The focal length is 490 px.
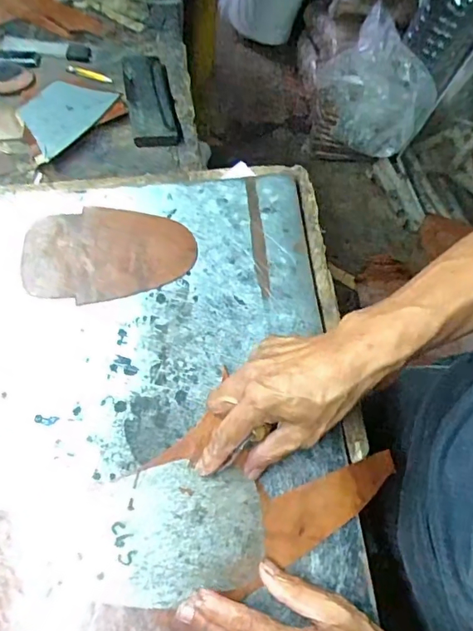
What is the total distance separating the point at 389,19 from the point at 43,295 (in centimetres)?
173.4

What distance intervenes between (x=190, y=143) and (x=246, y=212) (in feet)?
0.488

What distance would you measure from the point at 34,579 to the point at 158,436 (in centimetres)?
13.3

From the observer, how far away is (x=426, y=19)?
4.814 feet

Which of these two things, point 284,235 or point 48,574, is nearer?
point 48,574

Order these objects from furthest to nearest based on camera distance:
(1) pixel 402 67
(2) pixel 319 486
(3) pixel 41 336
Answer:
(1) pixel 402 67
(3) pixel 41 336
(2) pixel 319 486

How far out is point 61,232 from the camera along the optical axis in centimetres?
49.0

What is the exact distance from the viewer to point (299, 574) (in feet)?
1.220

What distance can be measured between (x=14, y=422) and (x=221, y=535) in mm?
194

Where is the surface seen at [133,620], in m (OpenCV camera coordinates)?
(-0.074, 0.218, 0.353)

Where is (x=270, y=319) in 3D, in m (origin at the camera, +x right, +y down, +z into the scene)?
(0.031, 0.003, 0.462)

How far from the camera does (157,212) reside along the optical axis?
505 mm

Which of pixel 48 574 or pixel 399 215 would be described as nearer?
pixel 48 574

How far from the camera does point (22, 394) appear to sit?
0.422m

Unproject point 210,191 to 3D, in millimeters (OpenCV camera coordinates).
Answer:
(-27, -129, 516)

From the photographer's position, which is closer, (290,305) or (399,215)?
(290,305)

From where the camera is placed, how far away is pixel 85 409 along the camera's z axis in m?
0.419

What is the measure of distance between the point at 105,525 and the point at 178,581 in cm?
6.9

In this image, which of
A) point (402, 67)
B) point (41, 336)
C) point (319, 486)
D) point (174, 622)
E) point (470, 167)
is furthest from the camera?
point (470, 167)

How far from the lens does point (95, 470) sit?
0.398 m

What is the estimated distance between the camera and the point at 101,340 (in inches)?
17.57

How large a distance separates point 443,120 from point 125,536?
63.71 inches

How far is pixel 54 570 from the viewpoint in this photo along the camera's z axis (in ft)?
1.192
